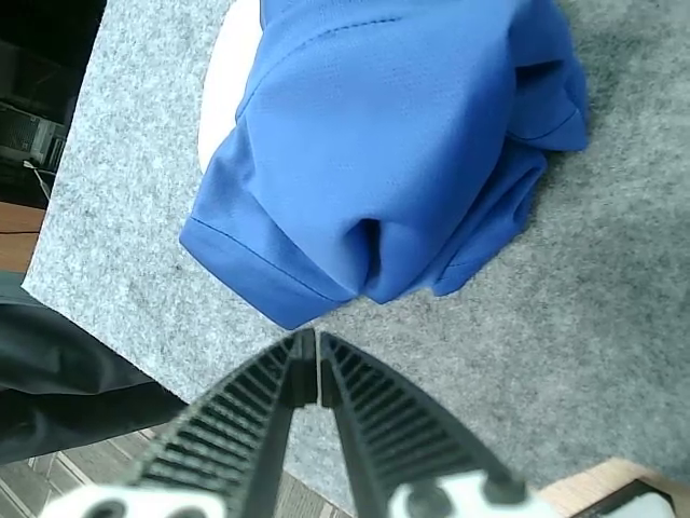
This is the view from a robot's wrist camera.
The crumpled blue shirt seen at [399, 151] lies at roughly 14.7 centimeters from the camera.
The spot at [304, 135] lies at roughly 17.1 centimeters from the camera.
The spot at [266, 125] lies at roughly 18.4 centimeters from the camera.
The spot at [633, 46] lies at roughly 21.3 centimeters from the camera.
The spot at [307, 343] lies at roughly 12.9 centimeters from the camera.
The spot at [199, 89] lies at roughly 33.2 centimeters from the camera.
